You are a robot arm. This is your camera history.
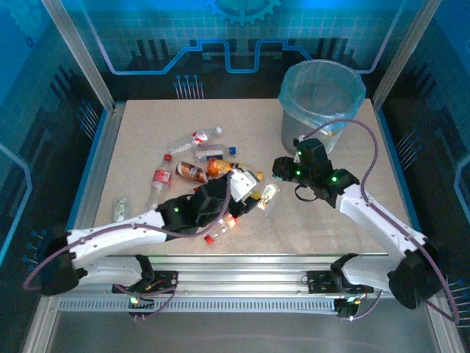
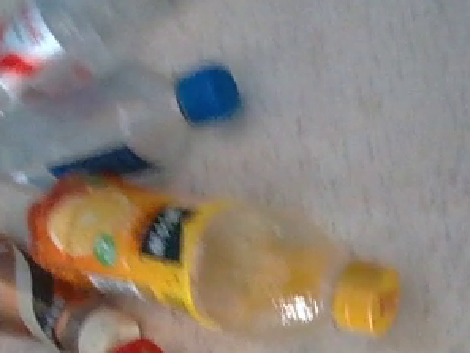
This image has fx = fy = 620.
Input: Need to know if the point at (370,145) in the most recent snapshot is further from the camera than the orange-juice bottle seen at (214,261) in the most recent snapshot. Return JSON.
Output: {"result": true}
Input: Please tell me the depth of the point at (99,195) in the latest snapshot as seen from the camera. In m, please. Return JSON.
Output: {"result_m": 0.329}
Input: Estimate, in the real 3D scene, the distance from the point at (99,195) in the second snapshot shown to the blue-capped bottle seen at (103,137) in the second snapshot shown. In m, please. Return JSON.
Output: {"result_m": 0.041}
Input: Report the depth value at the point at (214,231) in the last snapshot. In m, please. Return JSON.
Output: {"result_m": 0.274}
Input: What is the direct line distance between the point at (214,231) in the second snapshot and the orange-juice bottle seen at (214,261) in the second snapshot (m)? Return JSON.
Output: {"result_m": 0.013}
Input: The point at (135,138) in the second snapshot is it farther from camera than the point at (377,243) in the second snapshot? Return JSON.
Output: {"result": true}
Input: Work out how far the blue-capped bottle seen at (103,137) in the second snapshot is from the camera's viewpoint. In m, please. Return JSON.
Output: {"result_m": 0.355}
